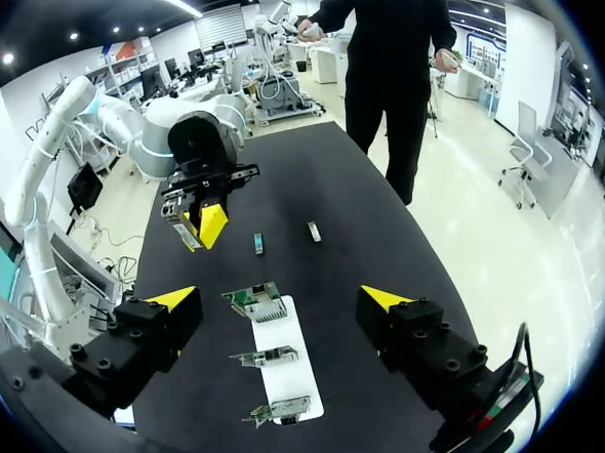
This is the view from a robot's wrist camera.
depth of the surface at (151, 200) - 185.0 cm
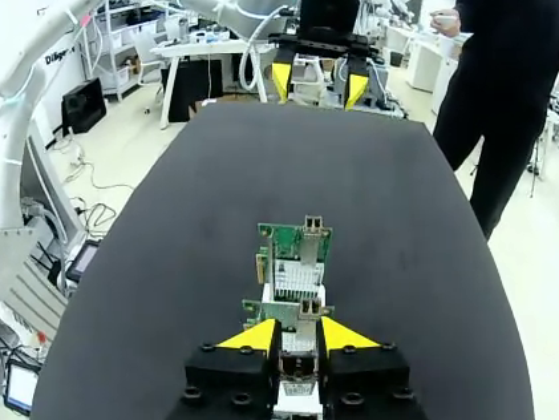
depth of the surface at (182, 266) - 38.8 cm
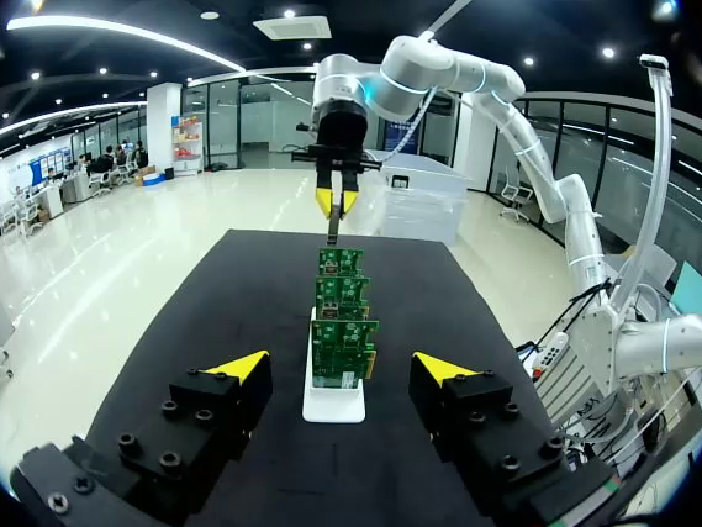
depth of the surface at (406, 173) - 228.1 cm
